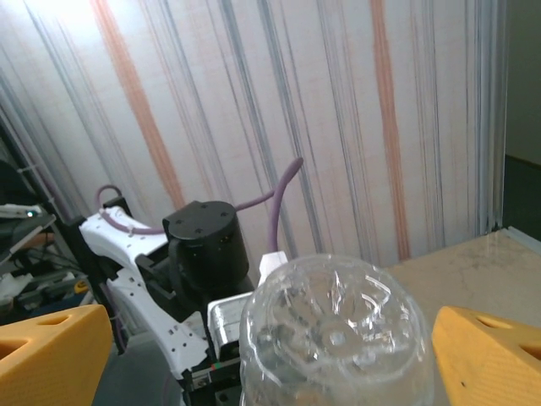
**In three-dimensional space, how far apart are pixel [483, 359] and pixel [210, 153] (metres)?**
0.708 m

**How far does pixel [484, 79] sit from pixel [42, 31] (metres)?**
0.926 m

**Note to self: check how much farther pixel [42, 31] is from the camera than pixel [114, 224]. In metres, please.**
0.172 m

**What's the camera's distance to pixel [484, 79] (metres)?**
0.752 m

**Estimate the camera's range to pixel [210, 153]. In metres, please.**
0.744 m

